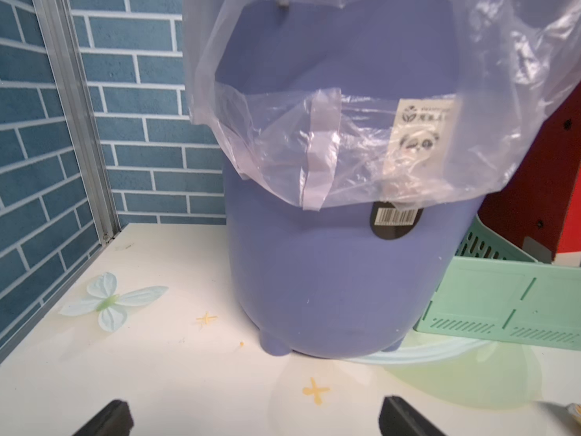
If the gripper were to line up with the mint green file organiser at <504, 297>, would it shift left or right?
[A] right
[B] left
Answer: [A]
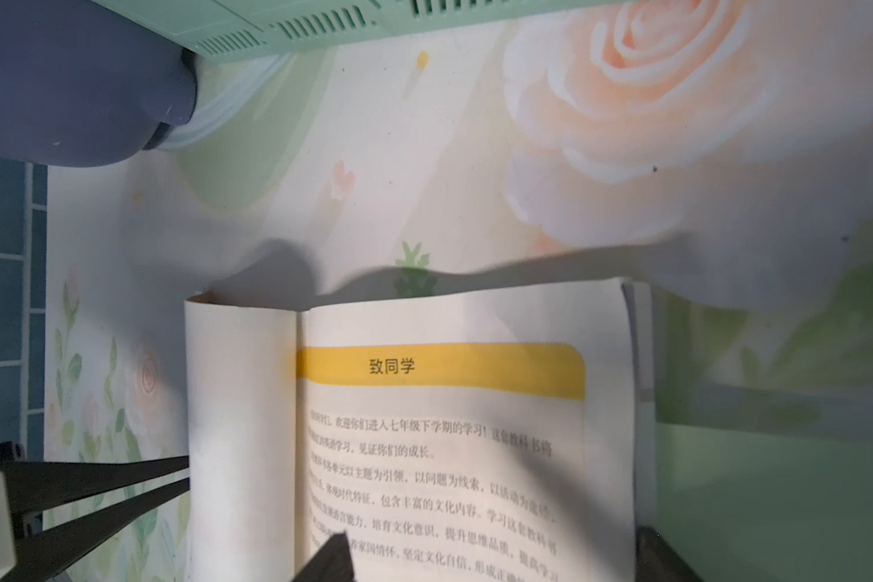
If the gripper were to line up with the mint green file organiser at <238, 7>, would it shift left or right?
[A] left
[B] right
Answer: [A]
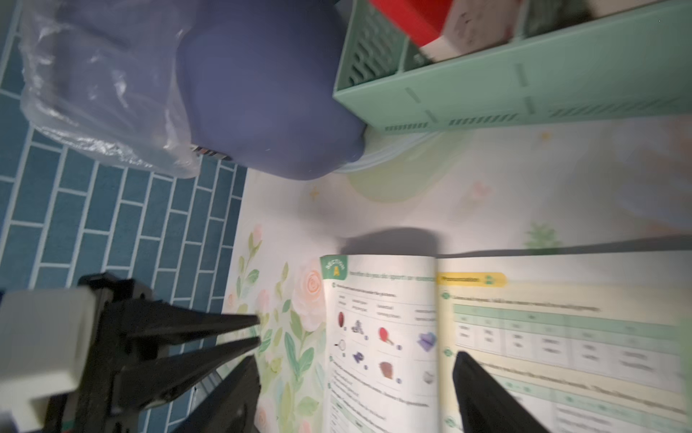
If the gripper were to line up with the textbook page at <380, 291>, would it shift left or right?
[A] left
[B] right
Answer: [B]
